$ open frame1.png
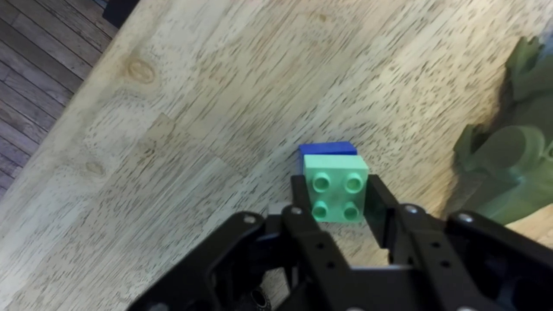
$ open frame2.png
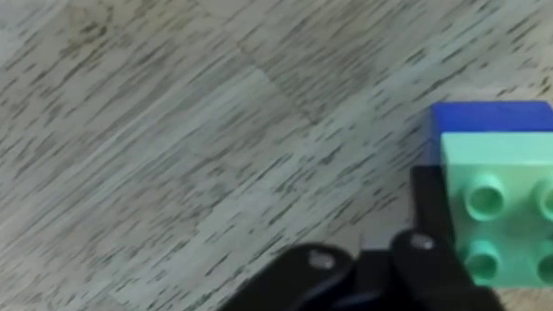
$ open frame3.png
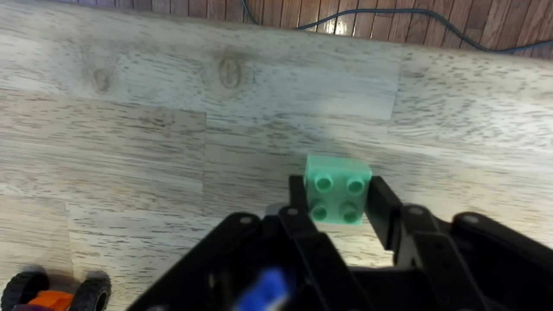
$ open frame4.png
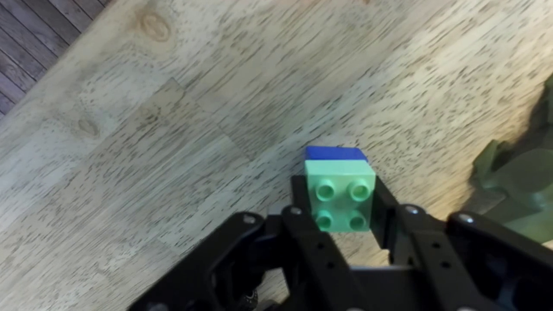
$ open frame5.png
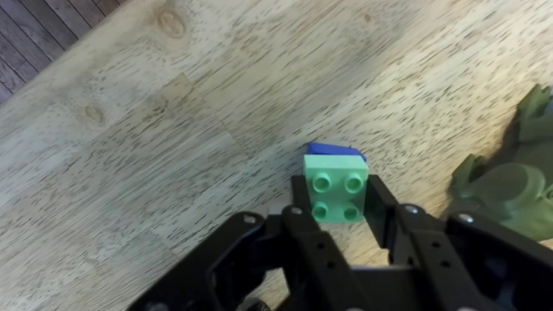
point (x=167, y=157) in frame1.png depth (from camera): 19 cm
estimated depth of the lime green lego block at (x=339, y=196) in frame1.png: 16 cm
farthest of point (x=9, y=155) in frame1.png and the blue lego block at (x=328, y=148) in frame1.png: point (x=9, y=155) in frame1.png
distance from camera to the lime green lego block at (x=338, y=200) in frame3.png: 16 cm
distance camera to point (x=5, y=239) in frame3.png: 20 cm
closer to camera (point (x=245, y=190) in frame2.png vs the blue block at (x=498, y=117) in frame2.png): the blue block at (x=498, y=117) in frame2.png
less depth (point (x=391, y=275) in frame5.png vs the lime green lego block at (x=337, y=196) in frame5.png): point (x=391, y=275) in frame5.png
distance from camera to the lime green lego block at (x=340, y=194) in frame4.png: 15 cm
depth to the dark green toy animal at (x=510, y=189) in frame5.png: 17 cm
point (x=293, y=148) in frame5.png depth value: 19 cm
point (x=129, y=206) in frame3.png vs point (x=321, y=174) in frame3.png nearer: point (x=321, y=174) in frame3.png
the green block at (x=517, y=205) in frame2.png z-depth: 14 cm
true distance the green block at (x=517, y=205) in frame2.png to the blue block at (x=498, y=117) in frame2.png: 3 cm
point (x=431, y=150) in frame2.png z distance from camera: 18 cm
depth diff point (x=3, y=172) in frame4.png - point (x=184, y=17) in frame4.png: 3 cm
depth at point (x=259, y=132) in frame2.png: 18 cm
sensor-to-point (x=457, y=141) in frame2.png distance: 15 cm
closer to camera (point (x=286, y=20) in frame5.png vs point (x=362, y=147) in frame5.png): point (x=286, y=20) in frame5.png
